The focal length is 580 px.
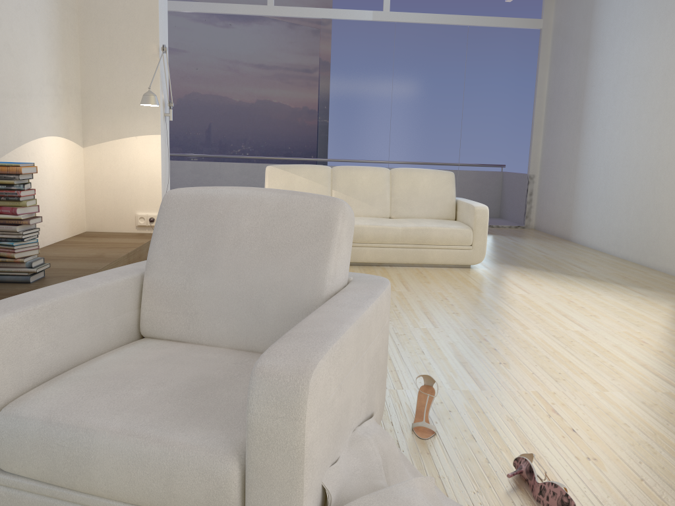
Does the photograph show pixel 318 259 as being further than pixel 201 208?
No

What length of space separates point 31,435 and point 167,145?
4.71m

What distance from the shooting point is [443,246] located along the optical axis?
5170 millimetres

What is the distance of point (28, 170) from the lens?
339 cm

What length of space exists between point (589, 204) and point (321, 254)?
5911 millimetres

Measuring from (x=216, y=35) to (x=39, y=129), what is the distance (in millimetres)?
8974

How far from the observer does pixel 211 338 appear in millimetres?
1764

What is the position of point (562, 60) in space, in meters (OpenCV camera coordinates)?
(2.93, -2.50, 7.60)

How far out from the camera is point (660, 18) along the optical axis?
550cm

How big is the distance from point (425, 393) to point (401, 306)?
1627mm

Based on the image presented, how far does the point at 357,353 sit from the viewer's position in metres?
1.45

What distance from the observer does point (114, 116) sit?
5373mm

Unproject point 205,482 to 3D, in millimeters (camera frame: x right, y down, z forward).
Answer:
(-269, 468, 1190)

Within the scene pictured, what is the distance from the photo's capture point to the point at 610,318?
372 centimetres

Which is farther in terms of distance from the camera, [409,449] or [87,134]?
[87,134]

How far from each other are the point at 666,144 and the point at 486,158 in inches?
120

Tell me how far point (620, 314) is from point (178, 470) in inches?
134

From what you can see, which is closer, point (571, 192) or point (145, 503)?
point (145, 503)

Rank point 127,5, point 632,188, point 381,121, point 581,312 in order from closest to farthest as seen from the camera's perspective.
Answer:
point 581,312, point 127,5, point 632,188, point 381,121

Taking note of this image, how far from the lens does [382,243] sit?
5140 mm

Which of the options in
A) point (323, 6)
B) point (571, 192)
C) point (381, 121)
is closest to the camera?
point (571, 192)

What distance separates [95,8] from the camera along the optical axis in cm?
521

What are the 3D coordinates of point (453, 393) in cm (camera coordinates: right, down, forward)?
(49, 59, 246)
